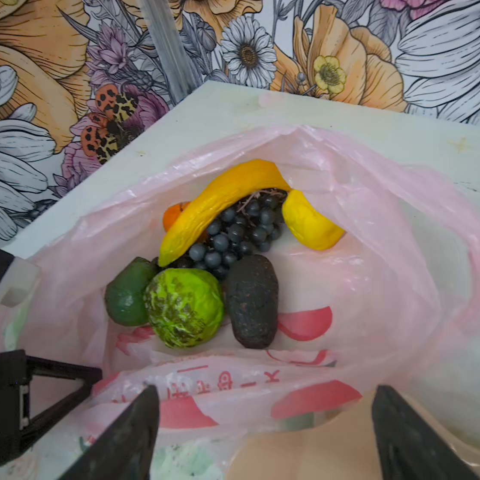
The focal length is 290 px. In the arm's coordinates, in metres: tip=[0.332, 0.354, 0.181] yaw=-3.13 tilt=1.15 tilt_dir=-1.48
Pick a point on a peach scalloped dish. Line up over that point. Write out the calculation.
Peach scalloped dish: pixel (309, 455)
Going straight down, the gripper lands at: (301, 439)
Gap right in the picture ~ 0.005 m
Gap up in the picture ~ -0.007 m
Picture right, in the arm's axes = (cos(yaw), sin(yaw)) = (cos(-3.13), sin(-3.13)) = (-1.000, -0.012)
Picture up, in the arm's axes = (-sin(yaw), cos(yaw)) = (0.012, -1.000)
Move = gap right * picture right + gap up * picture up = 0.005 * (-1.000, -0.012) + (-0.007) * (0.012, -1.000) = (-0.005, 0.007) m
Target = tip + move = (0.332, 0.354) + (-0.005, 0.007) = (0.327, 0.361) m
Length of the move = sqrt((-0.005)**2 + 0.007**2) = 0.009 m
Lined up before moving (within 0.02 m)? 0.009 < 0.02, so yes
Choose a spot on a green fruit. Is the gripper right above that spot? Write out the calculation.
Green fruit: pixel (126, 292)
Going straight down, the gripper lands at: (301, 439)
Gap right in the picture ~ -0.166 m
Gap up in the picture ~ 0.117 m
Picture right, in the arm's axes = (cos(yaw), sin(yaw)) = (cos(-3.13), sin(-3.13)) = (-1.000, -0.012)
Picture up, in the arm's axes = (-sin(yaw), cos(yaw)) = (0.012, -1.000)
Move = gap right * picture right + gap up * picture up = -0.166 * (-1.000, -0.012) + 0.117 * (0.012, -1.000) = (0.167, -0.115) m
Target = tip + move = (0.332, 0.354) + (0.167, -0.115) = (0.499, 0.239) m
Length of the move = sqrt(0.167**2 + (-0.115)**2) = 0.203 m
Lined up (within 0.02 m)? 0.203 >= 0.02, so no
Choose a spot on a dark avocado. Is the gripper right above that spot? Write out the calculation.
Dark avocado: pixel (252, 306)
Going straight down, the gripper lands at: (301, 439)
Gap right in the picture ~ -0.039 m
Gap up in the picture ~ 0.095 m
Picture right, in the arm's axes = (cos(yaw), sin(yaw)) = (cos(-3.13), sin(-3.13)) = (-1.000, -0.012)
Picture up, in the arm's axes = (-sin(yaw), cos(yaw)) = (0.012, -1.000)
Move = gap right * picture right + gap up * picture up = -0.039 * (-1.000, -0.012) + 0.095 * (0.012, -1.000) = (0.040, -0.095) m
Target = tip + move = (0.332, 0.354) + (0.040, -0.095) = (0.372, 0.259) m
Length of the move = sqrt(0.040**2 + (-0.095)**2) = 0.103 m
Lined up (within 0.02 m)? 0.103 >= 0.02, so no
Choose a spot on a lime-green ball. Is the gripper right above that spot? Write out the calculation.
Lime-green ball: pixel (184, 308)
Going straight down, the gripper lands at: (301, 439)
Gap right in the picture ~ -0.096 m
Gap up in the picture ~ 0.091 m
Picture right, in the arm's axes = (cos(yaw), sin(yaw)) = (cos(-3.13), sin(-3.13)) = (-1.000, -0.012)
Picture up, in the arm's axes = (-sin(yaw), cos(yaw)) = (0.012, -1.000)
Move = gap right * picture right + gap up * picture up = -0.096 * (-1.000, -0.012) + 0.091 * (0.012, -1.000) = (0.097, -0.090) m
Target = tip + move = (0.332, 0.354) + (0.097, -0.090) = (0.429, 0.264) m
Length of the move = sqrt(0.097**2 + (-0.090)**2) = 0.132 m
Lined up (within 0.02 m)? 0.132 >= 0.02, so no
